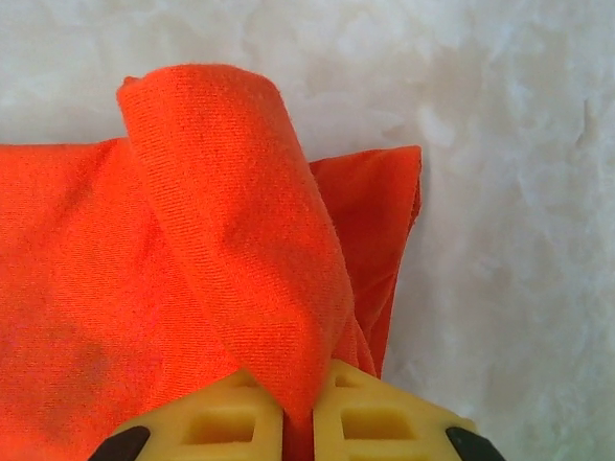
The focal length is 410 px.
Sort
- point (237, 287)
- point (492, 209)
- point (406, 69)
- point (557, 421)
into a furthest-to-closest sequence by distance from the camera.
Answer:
point (557, 421) → point (492, 209) → point (406, 69) → point (237, 287)

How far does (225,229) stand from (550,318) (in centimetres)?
24.3

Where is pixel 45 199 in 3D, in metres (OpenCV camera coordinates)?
(-0.084, -0.010, 0.129)

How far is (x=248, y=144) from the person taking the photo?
0.075 meters

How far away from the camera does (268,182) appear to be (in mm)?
77

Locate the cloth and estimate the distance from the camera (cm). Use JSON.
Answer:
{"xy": [245, 266], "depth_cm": 7.1}

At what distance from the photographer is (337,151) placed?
19.9 centimetres

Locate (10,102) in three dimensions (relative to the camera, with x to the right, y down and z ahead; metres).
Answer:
(-0.116, -0.050, 0.155)

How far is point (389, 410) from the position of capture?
7.1 centimetres

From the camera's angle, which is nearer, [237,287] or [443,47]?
[237,287]

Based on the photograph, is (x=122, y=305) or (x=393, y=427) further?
(x=122, y=305)

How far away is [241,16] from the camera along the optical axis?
0.593ft

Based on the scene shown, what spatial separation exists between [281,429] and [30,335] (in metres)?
0.099

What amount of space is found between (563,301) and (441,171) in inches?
4.55

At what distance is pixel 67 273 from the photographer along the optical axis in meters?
0.127

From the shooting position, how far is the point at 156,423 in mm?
65

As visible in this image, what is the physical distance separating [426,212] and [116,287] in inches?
6.04

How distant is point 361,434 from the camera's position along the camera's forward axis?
0.072 metres
